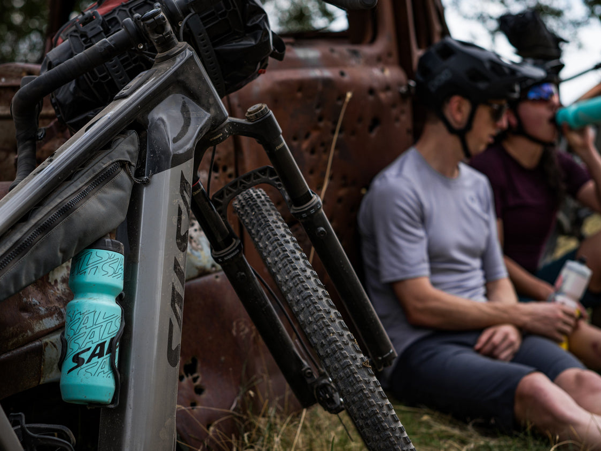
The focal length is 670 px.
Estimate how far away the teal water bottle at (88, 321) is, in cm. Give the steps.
Edges: (100, 238), (86, 404)
Real span ≈ 27.7 cm
Apparent span = √((100 − 86)² + (404 − 238)²) = 167 px
Distance from the camera = focal length × real span ÷ apparent span = 670 × 27.7 ÷ 167 = 111.1 cm
